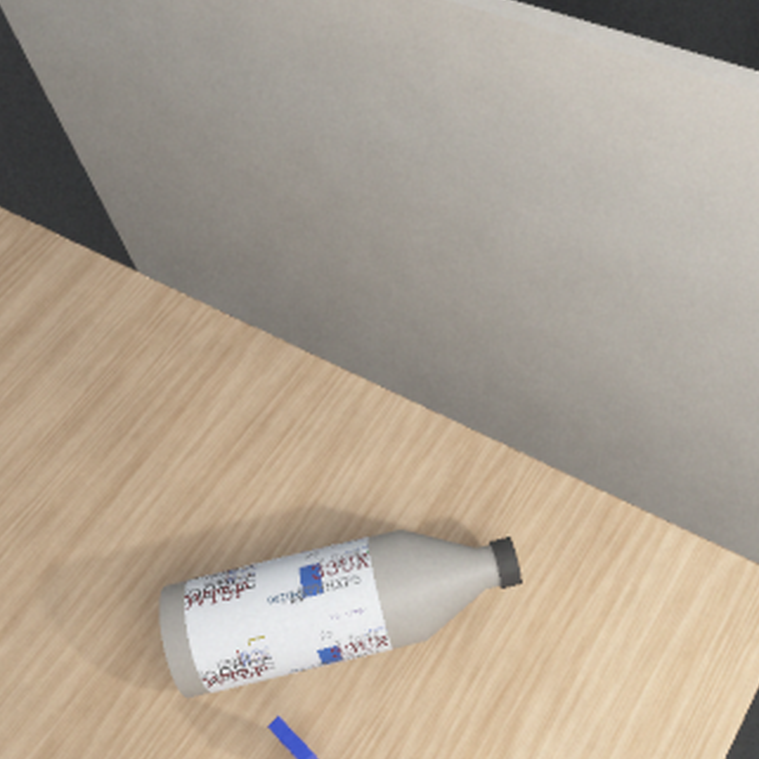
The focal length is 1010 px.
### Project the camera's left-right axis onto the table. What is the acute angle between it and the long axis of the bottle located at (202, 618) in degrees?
approximately 11 deg

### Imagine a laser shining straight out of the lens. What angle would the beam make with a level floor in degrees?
approximately 54 deg

